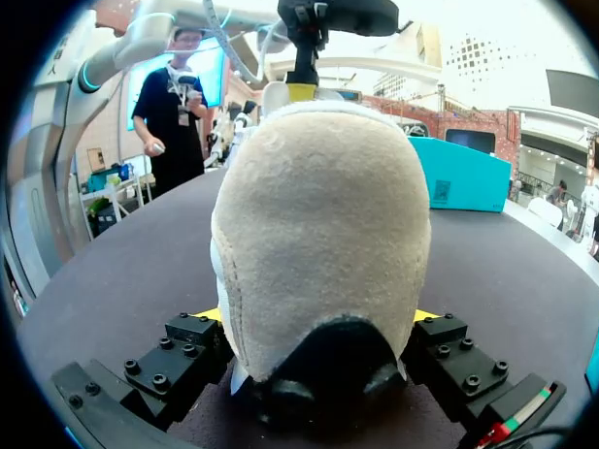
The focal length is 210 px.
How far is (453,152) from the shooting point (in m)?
0.298

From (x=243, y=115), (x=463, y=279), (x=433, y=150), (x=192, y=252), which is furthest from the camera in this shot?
(x=243, y=115)

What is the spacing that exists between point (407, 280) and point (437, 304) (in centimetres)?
12.0

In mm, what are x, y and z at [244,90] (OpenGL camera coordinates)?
(-1794, 4130, -5183)

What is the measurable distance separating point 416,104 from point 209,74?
6.441 metres

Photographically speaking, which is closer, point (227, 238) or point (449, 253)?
point (227, 238)

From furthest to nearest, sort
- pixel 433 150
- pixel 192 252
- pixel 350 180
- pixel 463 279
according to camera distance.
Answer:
pixel 433 150 > pixel 192 252 > pixel 463 279 > pixel 350 180

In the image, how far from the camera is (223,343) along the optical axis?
0.080 meters

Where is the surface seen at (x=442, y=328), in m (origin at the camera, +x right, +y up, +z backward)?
(0.057, -0.042, -0.059)

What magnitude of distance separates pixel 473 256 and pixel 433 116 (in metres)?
6.955

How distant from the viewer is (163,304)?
135mm

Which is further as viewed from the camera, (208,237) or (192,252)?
(208,237)

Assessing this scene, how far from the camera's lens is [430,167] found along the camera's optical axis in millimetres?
316

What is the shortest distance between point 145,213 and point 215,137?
14.674 feet

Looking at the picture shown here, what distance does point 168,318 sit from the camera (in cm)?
12.2

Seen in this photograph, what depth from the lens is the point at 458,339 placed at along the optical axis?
0.054 meters

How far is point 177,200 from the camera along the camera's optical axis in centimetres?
42.6

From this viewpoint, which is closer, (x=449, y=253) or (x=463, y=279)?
(x=463, y=279)

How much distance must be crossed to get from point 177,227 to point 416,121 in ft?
22.906

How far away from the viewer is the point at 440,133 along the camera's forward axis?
4.836 meters

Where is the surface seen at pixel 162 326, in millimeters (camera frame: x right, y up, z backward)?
(-105, -74, -114)

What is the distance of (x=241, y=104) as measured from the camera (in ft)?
17.387

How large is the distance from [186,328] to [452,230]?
34.5 cm
